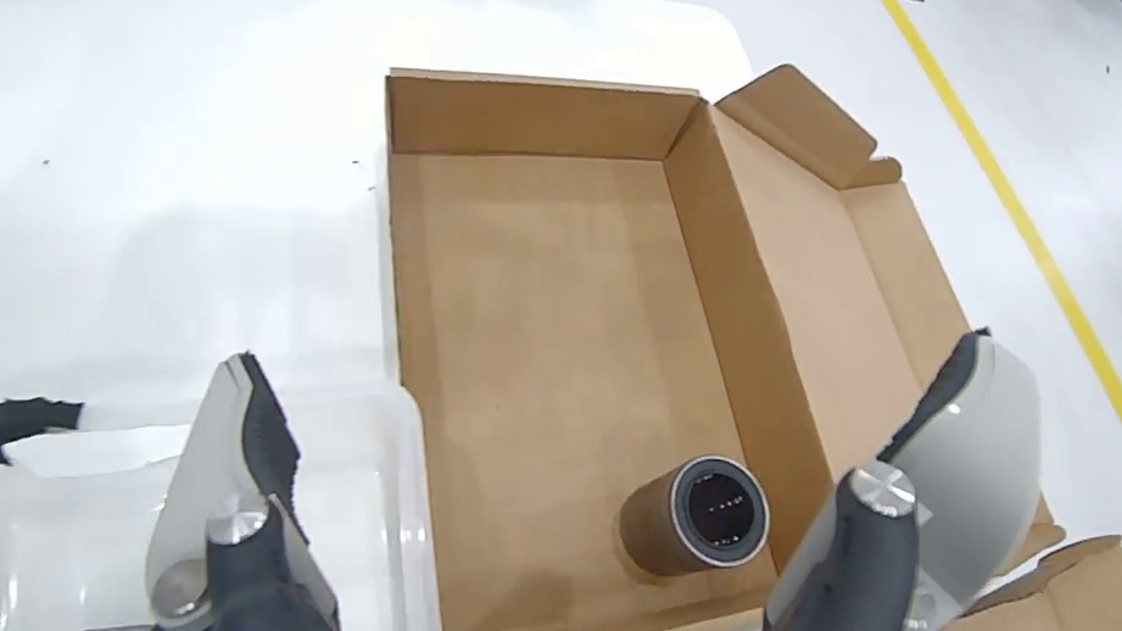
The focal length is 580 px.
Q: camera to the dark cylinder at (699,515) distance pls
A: I'd estimate 28.8cm.
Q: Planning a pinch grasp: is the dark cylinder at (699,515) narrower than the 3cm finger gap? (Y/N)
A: N
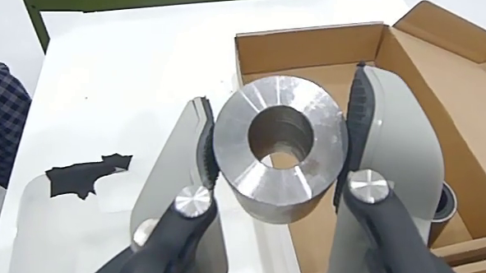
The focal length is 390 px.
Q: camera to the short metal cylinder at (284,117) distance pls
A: I'd estimate 11.7cm.
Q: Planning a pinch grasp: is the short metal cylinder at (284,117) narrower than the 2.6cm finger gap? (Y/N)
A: N
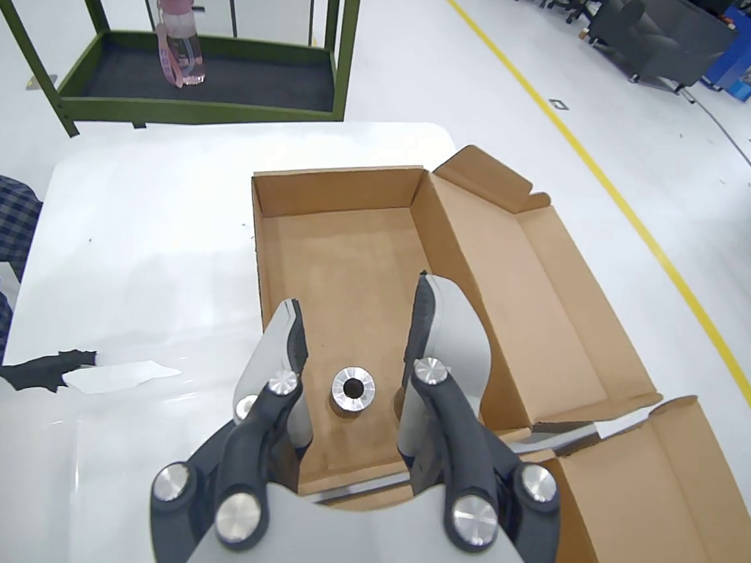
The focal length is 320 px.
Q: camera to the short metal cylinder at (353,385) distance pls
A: I'd estimate 29.5cm.
